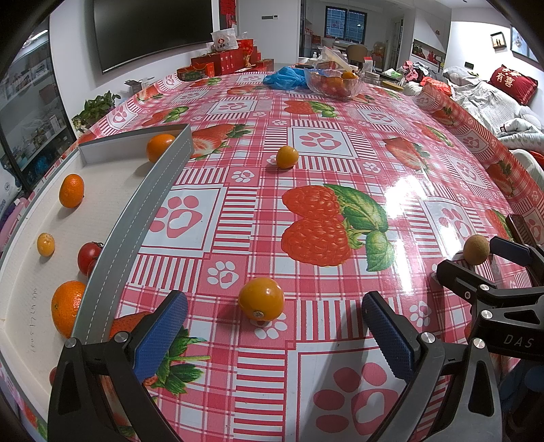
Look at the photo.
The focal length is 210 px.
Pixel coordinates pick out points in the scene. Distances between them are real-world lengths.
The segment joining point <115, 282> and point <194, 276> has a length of 0.06 meters.
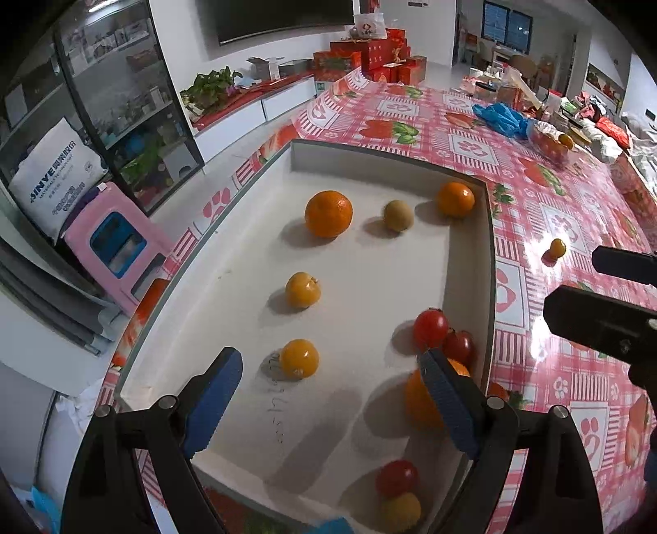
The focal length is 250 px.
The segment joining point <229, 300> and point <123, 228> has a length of 1.18 meters.
